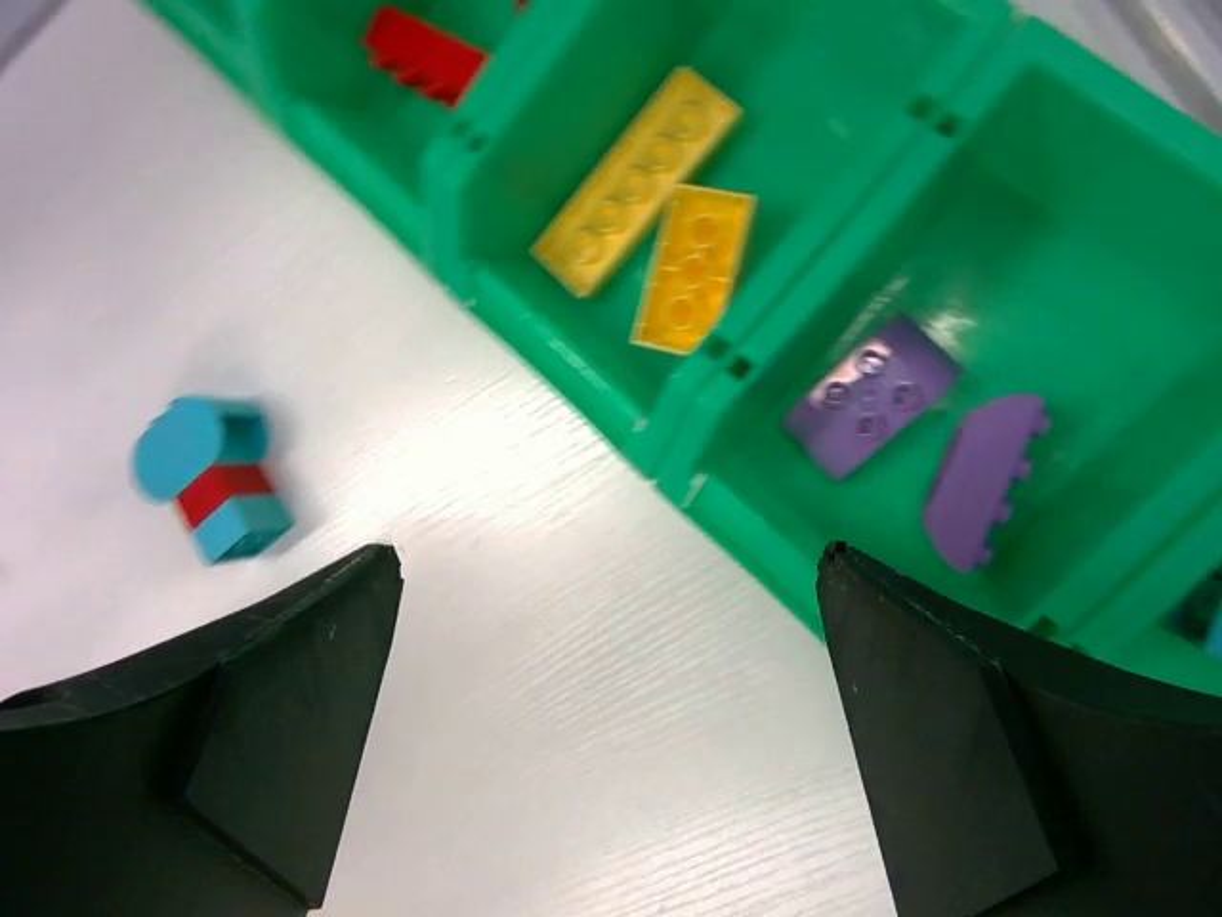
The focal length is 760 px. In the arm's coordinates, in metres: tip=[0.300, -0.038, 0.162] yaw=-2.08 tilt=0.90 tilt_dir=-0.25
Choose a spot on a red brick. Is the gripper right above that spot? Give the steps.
Red brick: at (424, 54)
Going straight down, the gripper lands at: (719, 515)
Error right in the image ≈ -0.123 m
Error up in the image ≈ 0.190 m
Image right, in the arm's axes = (cos(yaw), sin(yaw)) = (cos(-2.08), sin(-2.08)) = (-0.487, -0.873)
Image up, in the arm's axes = (-sin(yaw), cos(yaw)) = (0.873, -0.487)
Move = error right × image right + error up × image up = -0.123 × (-0.487, -0.873) + 0.190 × (0.873, -0.487) = (0.226, 0.015) m
New position = tip + move = (0.300, -0.038) + (0.226, 0.015) = (0.526, -0.023) m
Distance to move = √(0.226² + 0.015²) = 0.226 m
Lined up (within 0.02 m)? 0.226 ≥ 0.02, so no
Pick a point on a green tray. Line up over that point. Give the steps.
Green tray: at (575, 354)
Going straight down, the gripper lands at: (719, 515)
Error right in the image ≈ -0.052 m
Error up in the image ≈ 0.059 m
Image right, in the arm's axes = (cos(yaw), sin(yaw)) = (cos(-2.08), sin(-2.08)) = (-0.487, -0.873)
Image up, in the arm's axes = (-sin(yaw), cos(yaw)) = (0.873, -0.487)
Move = error right × image right + error up × image up = -0.052 × (-0.487, -0.873) + 0.059 × (0.873, -0.487) = (0.077, 0.017) m
New position = tip + move = (0.300, -0.038) + (0.077, 0.017) = (0.377, -0.021) m
Distance to move = √(0.077² + 0.017²) = 0.079 m
Lined up before moving (within 0.02 m)? 0.079 ≥ 0.02, so no
